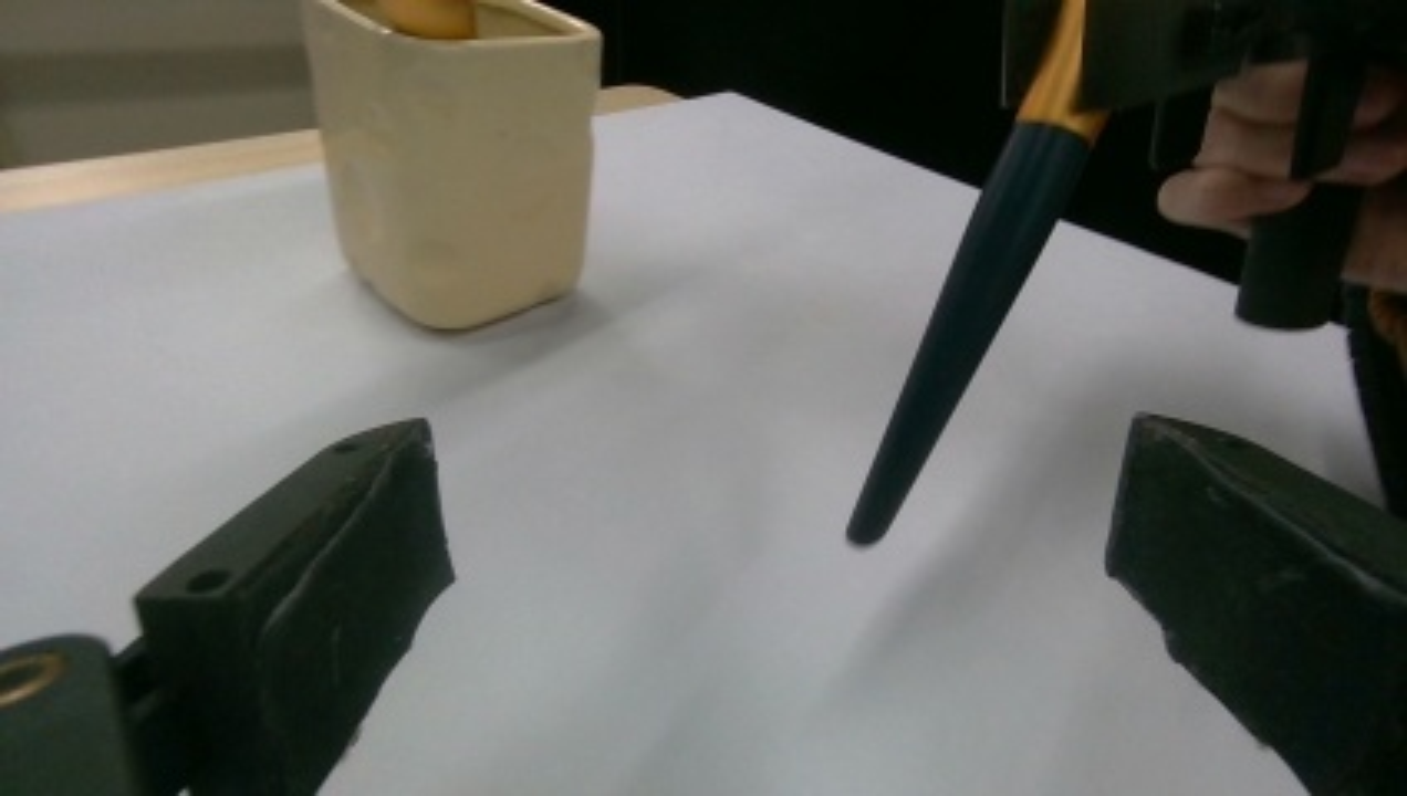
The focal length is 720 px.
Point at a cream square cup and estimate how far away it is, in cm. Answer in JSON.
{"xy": [452, 117], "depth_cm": 22.7}
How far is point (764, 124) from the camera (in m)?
0.573
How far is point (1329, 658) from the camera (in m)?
0.063
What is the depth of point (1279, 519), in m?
0.067
